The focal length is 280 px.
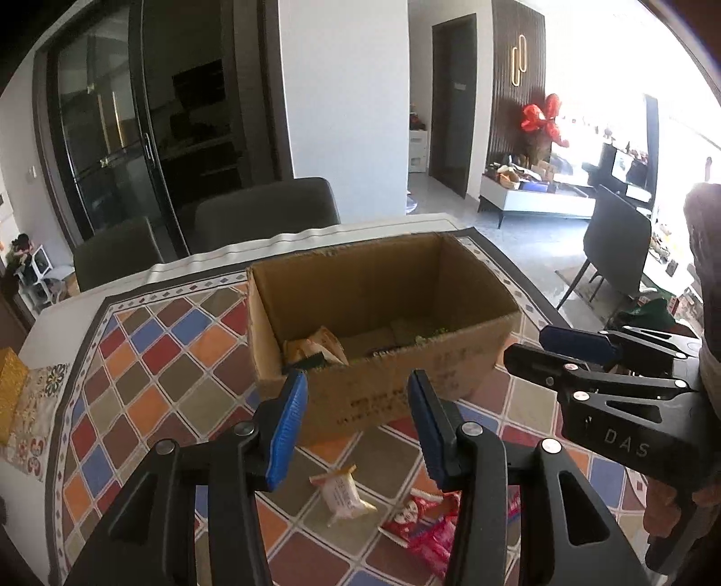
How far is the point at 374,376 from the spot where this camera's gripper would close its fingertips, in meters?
0.076

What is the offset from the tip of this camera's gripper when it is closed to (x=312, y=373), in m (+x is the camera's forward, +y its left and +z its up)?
(0.050, 0.029, -0.010)

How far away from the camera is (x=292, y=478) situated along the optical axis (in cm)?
25.2

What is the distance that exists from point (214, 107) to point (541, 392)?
3647mm

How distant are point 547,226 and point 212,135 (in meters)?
3.840

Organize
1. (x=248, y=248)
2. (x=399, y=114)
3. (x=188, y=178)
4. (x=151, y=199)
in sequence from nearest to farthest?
(x=248, y=248), (x=399, y=114), (x=151, y=199), (x=188, y=178)

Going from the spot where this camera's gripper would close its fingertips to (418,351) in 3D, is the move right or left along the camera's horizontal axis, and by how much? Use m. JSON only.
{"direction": "right", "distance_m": 0.045}

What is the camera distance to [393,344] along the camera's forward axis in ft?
1.226

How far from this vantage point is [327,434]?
0.266 metres

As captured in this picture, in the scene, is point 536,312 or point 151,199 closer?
point 536,312

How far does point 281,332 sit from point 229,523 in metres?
0.310

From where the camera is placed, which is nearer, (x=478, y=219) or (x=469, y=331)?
(x=469, y=331)

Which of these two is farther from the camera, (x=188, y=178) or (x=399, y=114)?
(x=188, y=178)

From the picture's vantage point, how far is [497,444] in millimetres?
66

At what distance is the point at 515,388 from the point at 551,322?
6.68 inches

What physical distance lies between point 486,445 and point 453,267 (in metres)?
0.276

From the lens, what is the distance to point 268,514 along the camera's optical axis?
0.721 ft

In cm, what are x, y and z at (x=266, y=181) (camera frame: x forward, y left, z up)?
(134.1, 48.8, 67.9)

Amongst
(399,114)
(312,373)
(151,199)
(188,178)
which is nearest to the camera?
(312,373)

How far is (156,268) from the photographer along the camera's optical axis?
1.874ft

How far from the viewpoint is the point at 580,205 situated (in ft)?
6.977

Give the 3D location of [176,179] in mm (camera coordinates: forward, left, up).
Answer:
(2523, 2134, 1510)

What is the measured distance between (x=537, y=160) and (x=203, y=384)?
9.617 ft

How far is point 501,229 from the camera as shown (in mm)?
2145

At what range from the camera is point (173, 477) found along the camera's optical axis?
2.02 inches

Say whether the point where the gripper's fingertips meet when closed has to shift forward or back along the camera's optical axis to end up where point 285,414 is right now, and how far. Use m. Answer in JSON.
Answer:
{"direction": "back", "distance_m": 0.044}

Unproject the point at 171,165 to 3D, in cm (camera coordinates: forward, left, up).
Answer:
(239.3, 215.9, 164.5)
